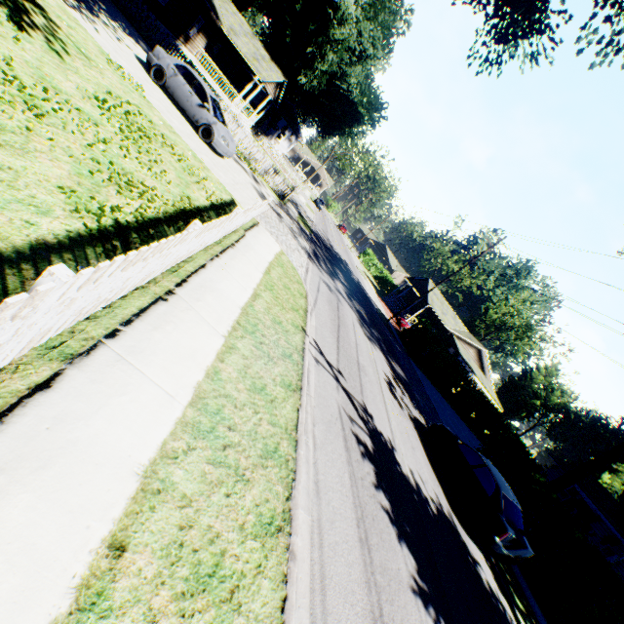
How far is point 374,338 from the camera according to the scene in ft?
59.7

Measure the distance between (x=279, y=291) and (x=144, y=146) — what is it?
5.13 metres

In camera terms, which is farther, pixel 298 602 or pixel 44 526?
pixel 298 602

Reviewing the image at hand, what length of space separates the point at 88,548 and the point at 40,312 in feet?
5.59

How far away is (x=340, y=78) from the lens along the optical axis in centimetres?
3438

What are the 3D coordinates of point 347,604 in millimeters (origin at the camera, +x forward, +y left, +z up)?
(3980, -454, -3738)

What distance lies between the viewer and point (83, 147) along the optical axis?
5691 millimetres

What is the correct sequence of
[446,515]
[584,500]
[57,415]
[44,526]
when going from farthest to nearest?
[584,500] → [446,515] → [57,415] → [44,526]

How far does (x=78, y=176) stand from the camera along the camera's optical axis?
5027 millimetres

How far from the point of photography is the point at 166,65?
13312 mm

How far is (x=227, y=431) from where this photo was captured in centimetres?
402

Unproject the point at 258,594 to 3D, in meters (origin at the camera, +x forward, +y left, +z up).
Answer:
(3.01, 0.51, -2.73)

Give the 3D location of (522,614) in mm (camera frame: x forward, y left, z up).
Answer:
(8695, -5856, -8437)

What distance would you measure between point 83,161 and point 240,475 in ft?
19.0

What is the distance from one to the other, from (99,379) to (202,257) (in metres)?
3.90

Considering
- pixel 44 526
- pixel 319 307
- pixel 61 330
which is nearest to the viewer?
pixel 44 526

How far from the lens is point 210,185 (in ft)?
35.1

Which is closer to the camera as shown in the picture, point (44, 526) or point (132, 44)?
point (44, 526)

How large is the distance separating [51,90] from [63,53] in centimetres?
283

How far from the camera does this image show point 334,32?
28188 mm

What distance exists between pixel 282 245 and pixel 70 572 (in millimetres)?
12499

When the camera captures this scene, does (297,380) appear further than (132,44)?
No

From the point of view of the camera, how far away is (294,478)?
452 centimetres
